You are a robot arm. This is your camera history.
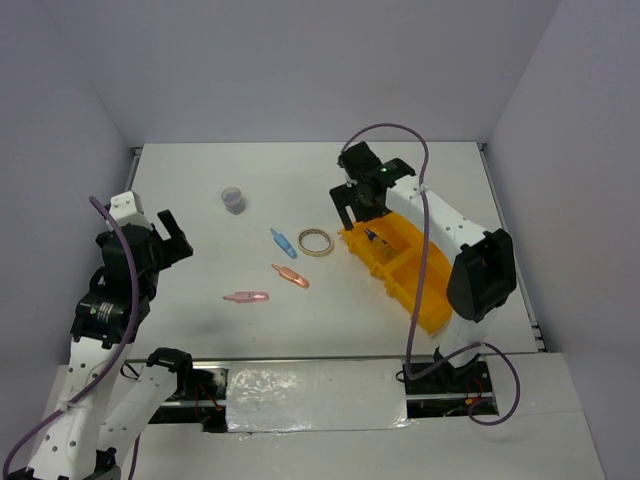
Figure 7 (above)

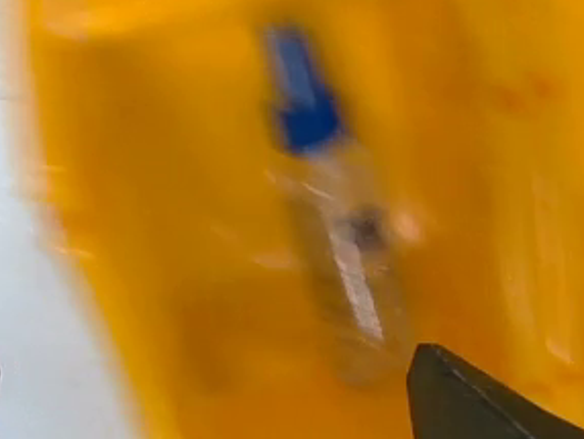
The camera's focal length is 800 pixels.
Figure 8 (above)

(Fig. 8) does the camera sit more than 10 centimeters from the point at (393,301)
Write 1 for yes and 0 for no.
1
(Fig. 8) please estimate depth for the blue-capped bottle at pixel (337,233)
around 25.7 centimeters
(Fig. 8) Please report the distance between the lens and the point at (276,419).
around 27.8 centimeters
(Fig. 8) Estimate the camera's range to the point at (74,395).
around 29.7 centimeters
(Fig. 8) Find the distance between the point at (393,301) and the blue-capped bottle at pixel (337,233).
around 3.4 centimeters
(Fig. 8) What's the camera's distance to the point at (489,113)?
around 19.6 centimeters
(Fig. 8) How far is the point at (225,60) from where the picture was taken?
around 25.5 centimeters
